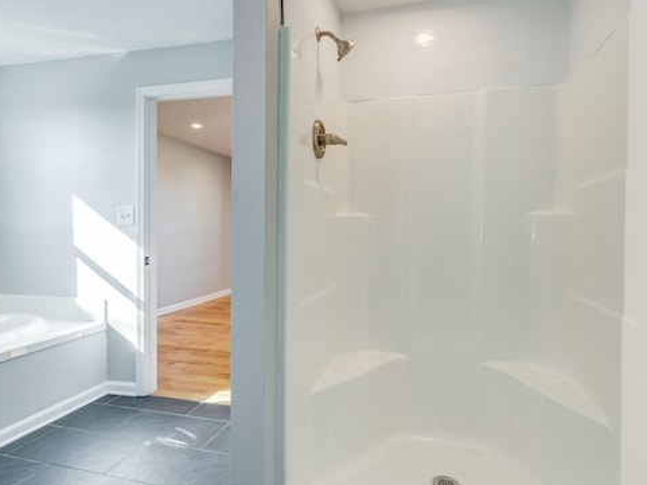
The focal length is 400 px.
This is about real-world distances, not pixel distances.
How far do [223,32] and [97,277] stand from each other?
1.81 m

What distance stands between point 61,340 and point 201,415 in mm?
952

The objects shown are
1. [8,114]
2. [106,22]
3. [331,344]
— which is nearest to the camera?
[331,344]

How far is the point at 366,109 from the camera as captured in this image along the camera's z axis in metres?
1.94

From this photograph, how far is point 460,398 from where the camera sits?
1.80 meters

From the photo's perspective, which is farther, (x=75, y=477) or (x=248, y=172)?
(x=75, y=477)

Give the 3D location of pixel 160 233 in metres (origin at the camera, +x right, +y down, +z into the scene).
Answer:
(-2.07, -0.13, 5.09)

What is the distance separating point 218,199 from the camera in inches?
255

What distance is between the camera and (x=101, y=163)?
2.71 metres

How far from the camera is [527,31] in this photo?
1.79m

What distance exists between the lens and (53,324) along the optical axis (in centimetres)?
270

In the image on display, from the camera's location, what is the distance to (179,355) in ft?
11.4

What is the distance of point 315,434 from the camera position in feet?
4.64

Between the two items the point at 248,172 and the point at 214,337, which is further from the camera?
the point at 214,337

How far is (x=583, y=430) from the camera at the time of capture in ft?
4.25

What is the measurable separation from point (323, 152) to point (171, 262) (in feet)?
14.0

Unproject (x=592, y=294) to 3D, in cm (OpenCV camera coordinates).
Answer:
(94, 18, 140)

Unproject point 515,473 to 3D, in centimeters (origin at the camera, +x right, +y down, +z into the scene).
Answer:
(74, 89, 156)

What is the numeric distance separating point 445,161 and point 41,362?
2.45m

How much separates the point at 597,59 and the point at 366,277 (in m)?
1.25

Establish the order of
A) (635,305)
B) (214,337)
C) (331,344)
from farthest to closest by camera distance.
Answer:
(214,337) → (331,344) → (635,305)

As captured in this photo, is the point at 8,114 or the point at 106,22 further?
the point at 8,114

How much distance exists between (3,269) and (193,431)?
6.49ft
